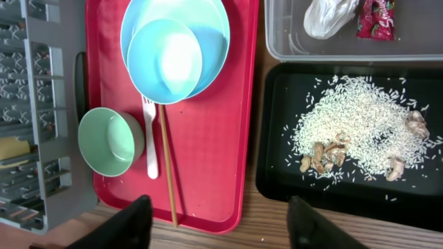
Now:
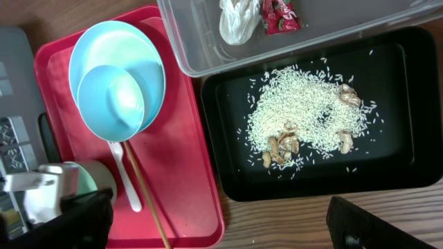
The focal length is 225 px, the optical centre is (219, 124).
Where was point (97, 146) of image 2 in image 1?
[130, 101]
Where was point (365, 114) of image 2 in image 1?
[427, 148]
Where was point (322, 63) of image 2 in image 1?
[399, 84]
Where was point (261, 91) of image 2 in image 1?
[323, 94]
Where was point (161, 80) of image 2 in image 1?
[220, 53]
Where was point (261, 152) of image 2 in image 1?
[302, 155]
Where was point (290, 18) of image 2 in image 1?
[386, 26]
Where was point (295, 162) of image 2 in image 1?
[333, 175]
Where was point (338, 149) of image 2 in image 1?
[383, 175]
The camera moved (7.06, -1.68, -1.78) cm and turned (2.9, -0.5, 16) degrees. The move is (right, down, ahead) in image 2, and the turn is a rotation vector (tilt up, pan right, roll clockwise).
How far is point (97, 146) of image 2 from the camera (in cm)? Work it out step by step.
In image 1: (130, 101)
Lens distortion: small
Corrected for the turn = (130, 101) rotated by (-2.9, 0.5, -16) degrees = (131, 137)
Parallax in x = 131 - 97 = 34 px
Pixels from centre = 131 - 219 = -88 px
Depth = (focal length * move right - pixels from centre * move ahead) / parallax = (225 * 7.06 - (-88) * (-1.78)) / 34 = (1588.5 - 156.64) / 34 = 1431.86 / 34 = 42.1 cm
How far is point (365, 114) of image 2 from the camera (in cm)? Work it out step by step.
In image 1: (427, 148)
Lens distortion: small
Corrected for the turn = (427, 148) rotated by (-2.9, 0.5, -16) degrees = (431, 100)
Parallax in x = 431 - 365 = 66 px
Pixels from centre = 431 - 219 = 212 px
Depth = (focal length * move right - pixels from centre * move ahead) / parallax = (225 * 7.06 - 212 * (-1.78)) / 66 = (1588.5 - (-377.36)) / 66 = 1965.86 / 66 = 29.8 cm
